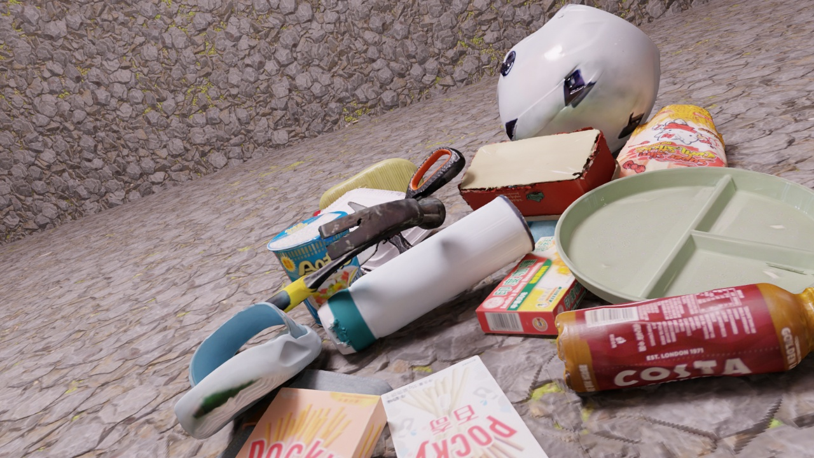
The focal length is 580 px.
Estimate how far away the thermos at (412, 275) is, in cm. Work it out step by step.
Edge pixels: (328, 334), (524, 219)
Actual size parallel to the image plane ≈ 23.1 cm
Size in pixels = √((524 - 328)² + (334 - 219)²) = 227 px
Depth = focal length · actual size / size in pixels = 580 · 23.1 / 227 = 59.0 cm
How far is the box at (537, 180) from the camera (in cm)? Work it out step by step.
Edge pixels: (459, 191), (616, 166)
Actual size parallel to the image plane ≈ 18.4 cm
Size in pixels = √((616 - 459)² + (191 - 166)²) = 159 px
Depth = focal length · actual size / size in pixels = 580 · 18.4 / 159 = 67.1 cm
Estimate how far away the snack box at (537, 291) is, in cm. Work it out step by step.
Edge pixels: (556, 249), (482, 330)
Actual size parallel to the image plane ≈ 10.6 cm
Size in pixels = √((556 - 482)² + (330 - 249)²) = 110 px
Depth = focal length · actual size / size in pixels = 580 · 10.6 / 110 = 55.9 cm
